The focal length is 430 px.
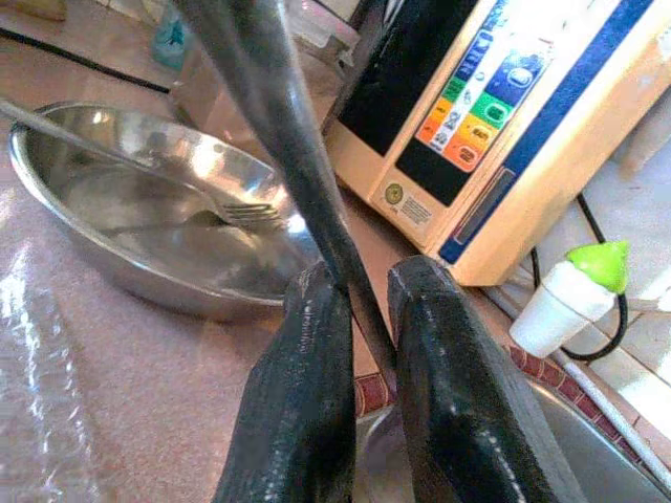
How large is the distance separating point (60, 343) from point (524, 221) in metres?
0.321

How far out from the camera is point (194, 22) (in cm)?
5.1

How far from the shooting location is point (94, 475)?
0.118m

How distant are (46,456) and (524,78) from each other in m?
0.358

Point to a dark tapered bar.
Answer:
(284, 137)

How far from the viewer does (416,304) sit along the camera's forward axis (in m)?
0.074

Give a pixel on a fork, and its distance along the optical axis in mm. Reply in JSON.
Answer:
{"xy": [236, 213], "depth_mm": 281}

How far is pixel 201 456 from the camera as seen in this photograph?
139 millimetres

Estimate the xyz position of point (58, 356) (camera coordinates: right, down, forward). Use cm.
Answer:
(-9.4, 3.7, 14.1)

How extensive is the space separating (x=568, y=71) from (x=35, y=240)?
34.5 cm

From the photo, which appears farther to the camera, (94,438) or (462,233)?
(462,233)

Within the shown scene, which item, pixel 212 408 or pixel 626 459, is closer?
pixel 212 408

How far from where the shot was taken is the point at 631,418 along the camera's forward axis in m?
0.369

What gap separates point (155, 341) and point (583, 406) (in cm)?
34.8

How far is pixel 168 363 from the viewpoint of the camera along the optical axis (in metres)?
0.162

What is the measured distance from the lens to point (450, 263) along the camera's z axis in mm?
351

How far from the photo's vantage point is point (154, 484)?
0.406 feet

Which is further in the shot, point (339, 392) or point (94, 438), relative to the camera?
point (94, 438)

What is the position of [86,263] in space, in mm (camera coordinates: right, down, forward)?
(-109, 7, 181)
